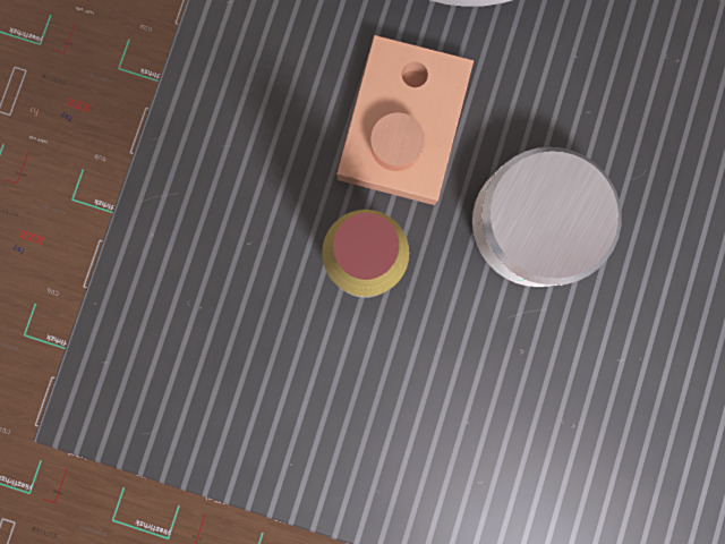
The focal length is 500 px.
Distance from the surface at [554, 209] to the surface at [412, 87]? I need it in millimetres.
119
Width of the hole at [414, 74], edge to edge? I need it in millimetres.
17
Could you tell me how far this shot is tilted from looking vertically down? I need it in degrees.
3
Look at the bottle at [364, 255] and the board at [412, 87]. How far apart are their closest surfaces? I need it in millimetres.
27
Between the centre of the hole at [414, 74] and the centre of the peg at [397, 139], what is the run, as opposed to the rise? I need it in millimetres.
48
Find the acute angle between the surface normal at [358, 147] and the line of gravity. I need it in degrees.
0
